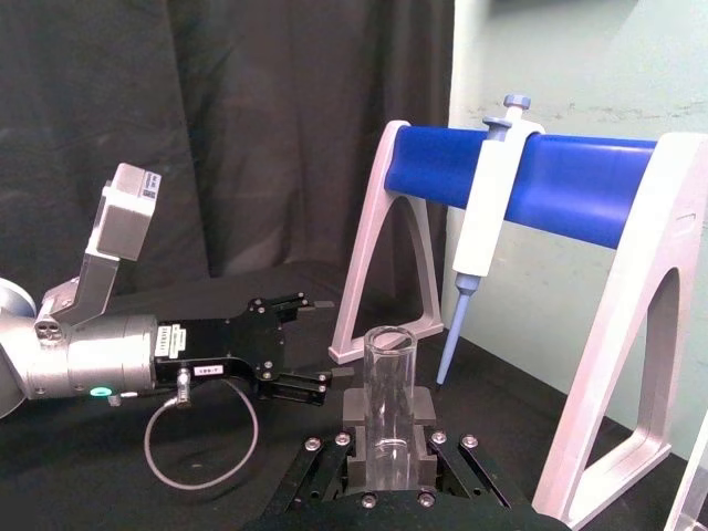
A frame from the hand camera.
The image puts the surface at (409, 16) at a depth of 0.773 m.
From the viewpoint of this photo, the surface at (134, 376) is 0.306 m away.
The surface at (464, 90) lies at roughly 0.841 m from the camera.
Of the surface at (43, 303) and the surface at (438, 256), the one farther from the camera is the surface at (438, 256).
